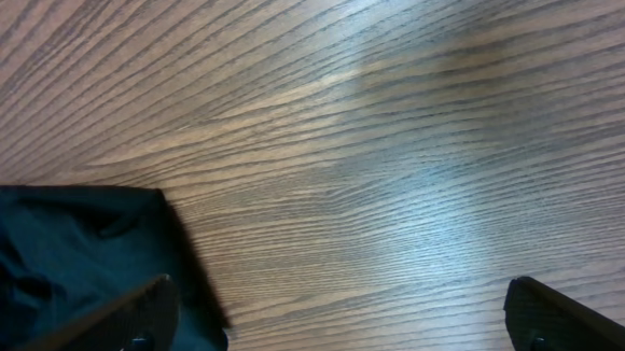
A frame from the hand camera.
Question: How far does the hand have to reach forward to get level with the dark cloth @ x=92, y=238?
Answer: 16.1 centimetres

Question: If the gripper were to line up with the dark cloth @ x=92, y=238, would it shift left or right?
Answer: left

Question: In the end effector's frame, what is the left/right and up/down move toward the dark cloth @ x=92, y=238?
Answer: left by 20.6 centimetres; down by 10.1 centimetres

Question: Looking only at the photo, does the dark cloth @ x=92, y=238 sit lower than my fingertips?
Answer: no

